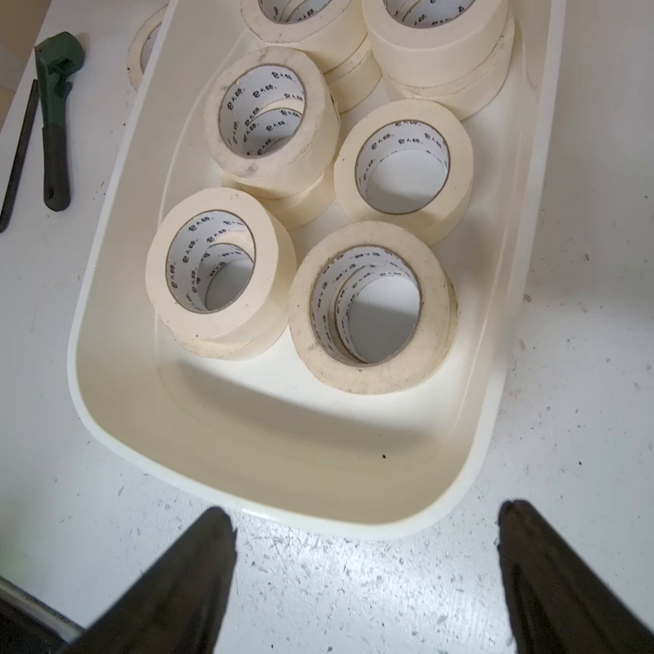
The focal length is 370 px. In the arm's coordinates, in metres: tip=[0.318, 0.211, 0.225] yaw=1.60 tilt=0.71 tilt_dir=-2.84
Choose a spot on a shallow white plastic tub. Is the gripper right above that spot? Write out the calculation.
Shallow white plastic tub: pixel (324, 459)
Spot straight below the gripper: (420, 450)
Offset right in the picture ≈ -0.081 m
Offset up in the picture ≈ -0.010 m
Picture right, in the arm's axes = (cos(yaw), sin(yaw)) = (cos(1.60), sin(1.60)) = (-0.029, 1.000)
Picture up, in the arm's axes = (-sin(yaw), cos(yaw)) = (-1.000, -0.029)
Move = offset right × picture right + offset up × picture up = -0.081 × (-0.029, 1.000) + (-0.010) × (-1.000, -0.029) = (0.012, -0.081) m
Goal = tip + move = (0.318, 0.211) + (0.012, -0.081) = (0.330, 0.130) m
Length of the move = √(0.012² + (-0.081)²) = 0.082 m
Lined up (within 0.02 m)? 0.082 ≥ 0.02, so no
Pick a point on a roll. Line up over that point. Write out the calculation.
Roll: pixel (400, 126)
Spot straight below the gripper: (420, 450)
Offset right in the picture ≈ -0.009 m
Offset up in the picture ≈ 0.252 m
Picture right, in the arm's axes = (cos(yaw), sin(yaw)) = (cos(1.60), sin(1.60)) = (-0.029, 1.000)
Picture up, in the arm's axes = (-sin(yaw), cos(yaw)) = (-1.000, -0.029)
Move = offset right × picture right + offset up × picture up = -0.009 × (-0.029, 1.000) + 0.252 × (-1.000, -0.029) = (-0.252, -0.016) m
Goal = tip + move = (0.318, 0.211) + (-0.252, -0.016) = (0.066, 0.195) m
Length of the move = √((-0.252)² + (-0.016)²) = 0.253 m
Lined up before the move (within 0.02 m)? 0.253 ≥ 0.02, so no
